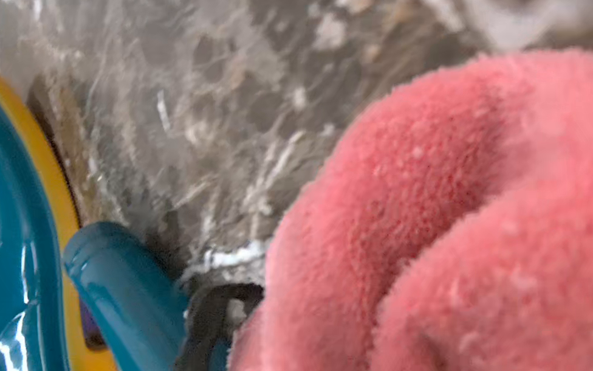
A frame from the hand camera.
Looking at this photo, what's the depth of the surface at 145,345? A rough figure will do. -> Around 178 mm.
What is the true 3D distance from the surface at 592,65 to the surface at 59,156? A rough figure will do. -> It comes to 304 mm.
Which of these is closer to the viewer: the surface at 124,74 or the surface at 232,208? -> The surface at 232,208 is nearer the lens.
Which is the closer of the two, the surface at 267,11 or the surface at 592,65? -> The nearer one is the surface at 592,65.
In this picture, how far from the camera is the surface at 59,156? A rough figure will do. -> That's 301 mm.
